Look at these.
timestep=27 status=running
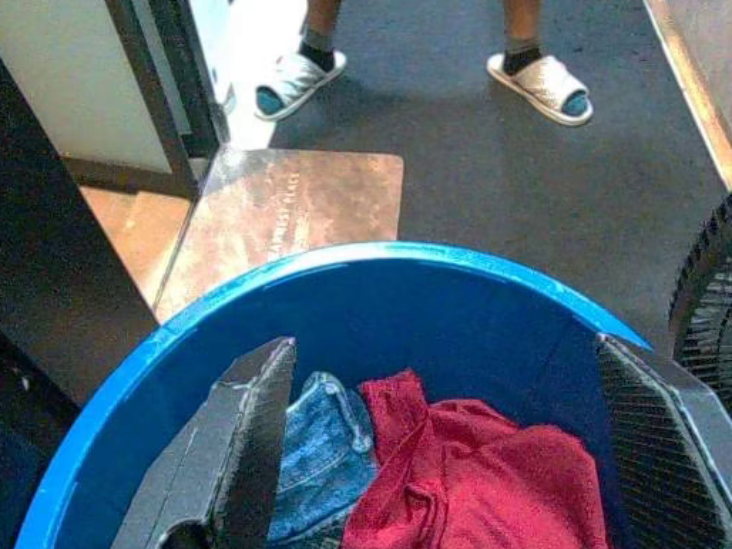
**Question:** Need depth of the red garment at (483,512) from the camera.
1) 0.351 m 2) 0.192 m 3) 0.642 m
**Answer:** 1

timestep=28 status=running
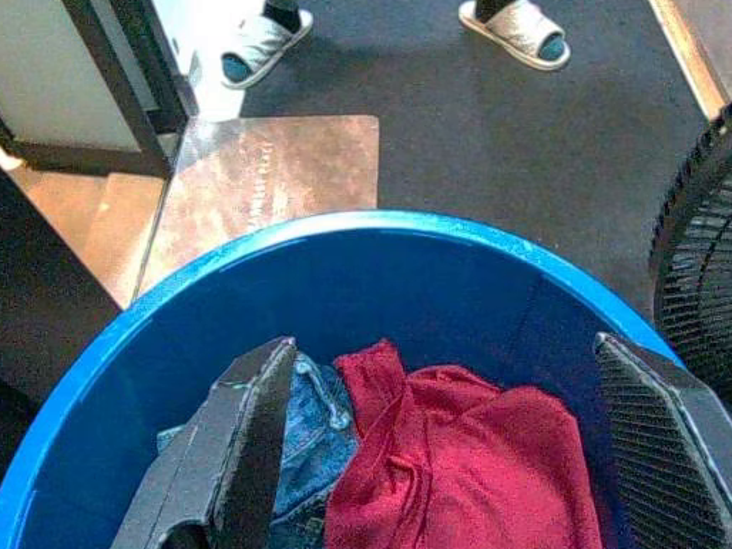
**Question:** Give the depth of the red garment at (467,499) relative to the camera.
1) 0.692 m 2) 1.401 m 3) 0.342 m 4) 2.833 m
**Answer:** 3

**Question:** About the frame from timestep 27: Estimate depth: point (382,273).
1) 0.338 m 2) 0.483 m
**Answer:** 1

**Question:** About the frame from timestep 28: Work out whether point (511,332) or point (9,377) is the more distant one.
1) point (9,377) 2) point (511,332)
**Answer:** 2

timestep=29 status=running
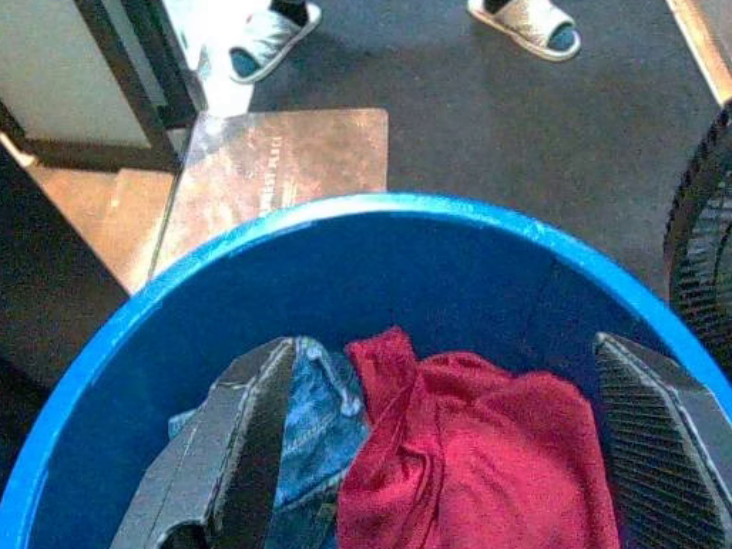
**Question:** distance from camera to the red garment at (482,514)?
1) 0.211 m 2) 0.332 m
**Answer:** 2

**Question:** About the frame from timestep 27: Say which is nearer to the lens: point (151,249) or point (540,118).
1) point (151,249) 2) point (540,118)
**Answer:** 1

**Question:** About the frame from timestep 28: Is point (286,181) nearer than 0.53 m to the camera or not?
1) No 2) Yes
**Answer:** 1

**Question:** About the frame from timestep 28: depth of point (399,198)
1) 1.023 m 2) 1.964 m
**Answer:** 1

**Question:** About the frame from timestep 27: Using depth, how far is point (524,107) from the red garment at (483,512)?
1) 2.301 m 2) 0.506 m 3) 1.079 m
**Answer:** 3

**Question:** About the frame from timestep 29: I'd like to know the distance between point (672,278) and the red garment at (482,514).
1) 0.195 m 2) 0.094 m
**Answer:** 1

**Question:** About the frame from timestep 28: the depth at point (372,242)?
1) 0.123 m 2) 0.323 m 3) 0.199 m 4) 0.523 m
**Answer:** 2

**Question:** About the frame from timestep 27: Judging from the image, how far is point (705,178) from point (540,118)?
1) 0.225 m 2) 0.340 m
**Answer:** 2

